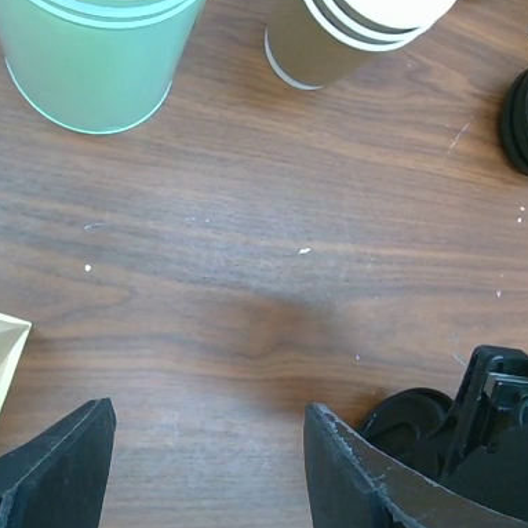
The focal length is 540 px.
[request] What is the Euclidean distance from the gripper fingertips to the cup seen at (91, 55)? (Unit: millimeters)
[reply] 182 mm
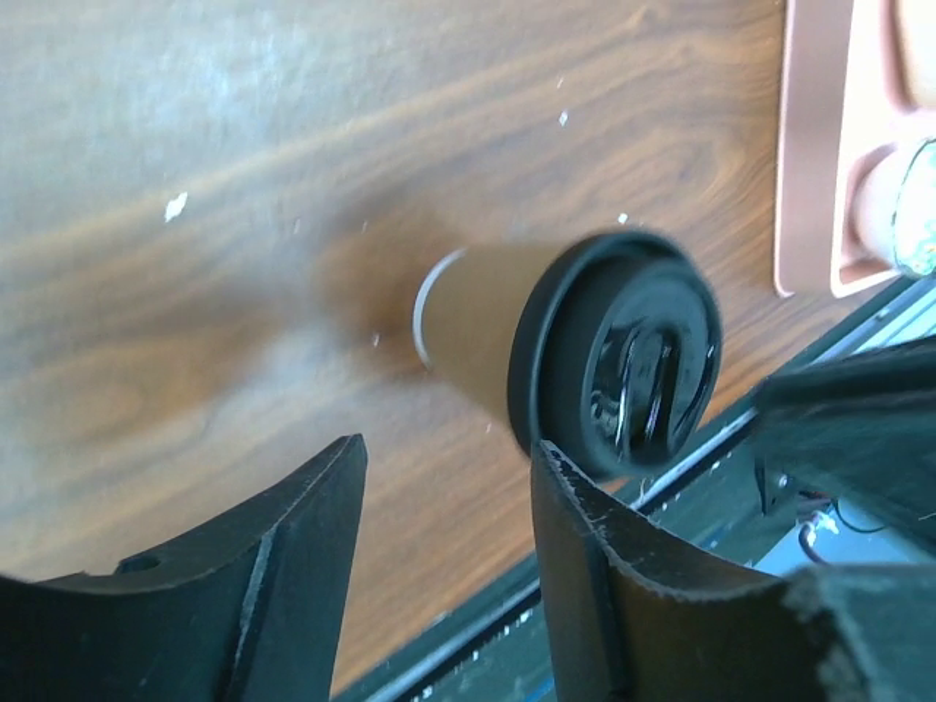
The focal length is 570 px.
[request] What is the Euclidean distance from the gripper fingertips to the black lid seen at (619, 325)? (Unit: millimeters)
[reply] 61 mm
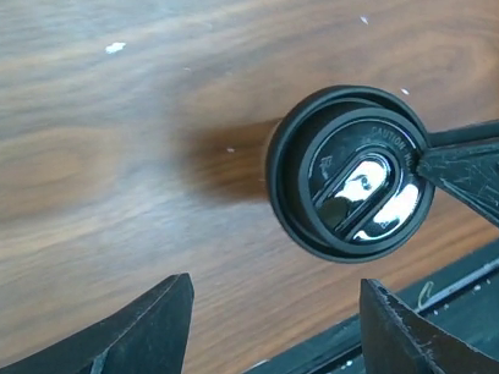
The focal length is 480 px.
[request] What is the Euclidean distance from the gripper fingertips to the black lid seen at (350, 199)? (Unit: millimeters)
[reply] 89 mm
